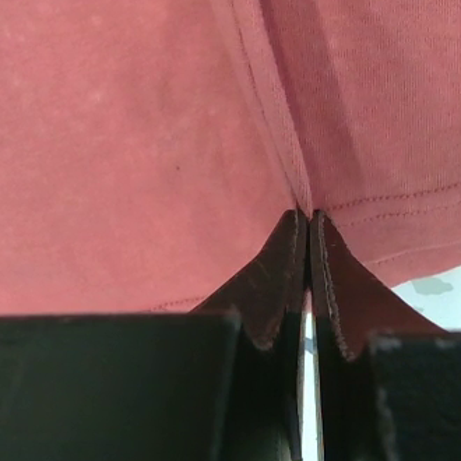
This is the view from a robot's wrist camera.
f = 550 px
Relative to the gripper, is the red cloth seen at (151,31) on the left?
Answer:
yes
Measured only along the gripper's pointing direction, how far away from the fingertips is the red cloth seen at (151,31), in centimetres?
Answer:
4.2 centimetres
